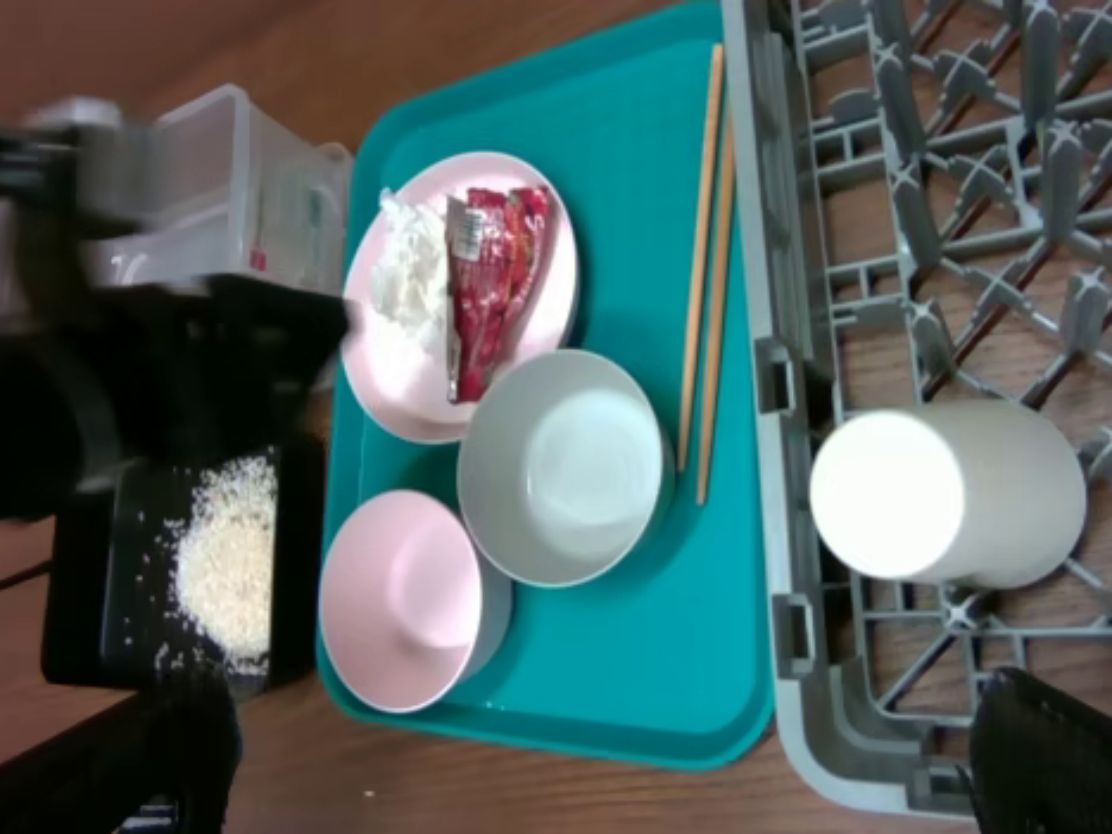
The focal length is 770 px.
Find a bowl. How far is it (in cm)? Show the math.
Pixel: (564, 450)
Endpoints: (512, 372), (609, 567)
Size in pixels = √((609 − 512)² + (567 − 372)²) = 218 px
Physical size ≈ 11.6 cm
Distance from the camera = focal length × physical size ÷ size in pixels = 770 × 11.6 ÷ 218 = 41.0 cm
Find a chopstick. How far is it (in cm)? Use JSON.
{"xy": [690, 348], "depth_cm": 40.8}
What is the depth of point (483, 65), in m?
0.53
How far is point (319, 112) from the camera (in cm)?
60.7
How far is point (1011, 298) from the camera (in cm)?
32.0
